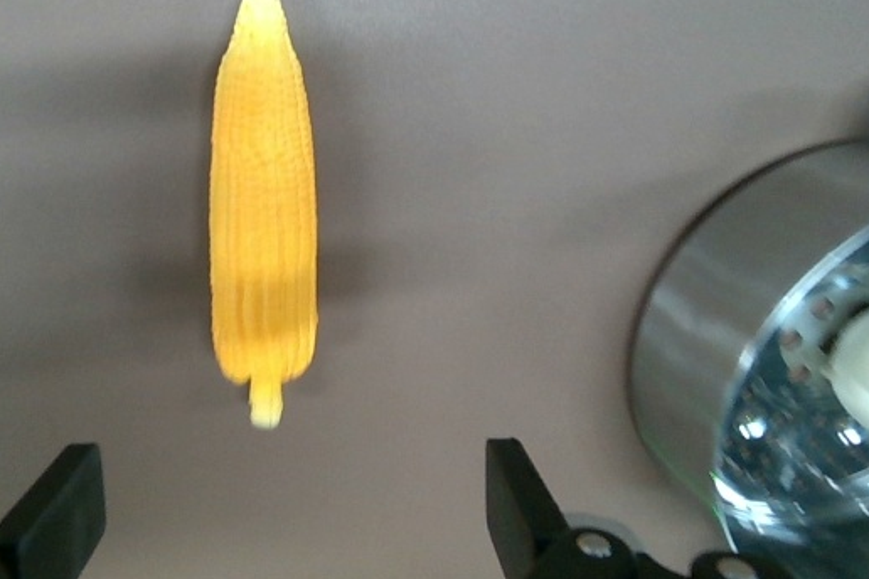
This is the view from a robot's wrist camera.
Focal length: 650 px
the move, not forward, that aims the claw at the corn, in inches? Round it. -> Left 1 inch, up 2 inches.
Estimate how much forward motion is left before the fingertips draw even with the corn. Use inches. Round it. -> Approx. 5 inches.
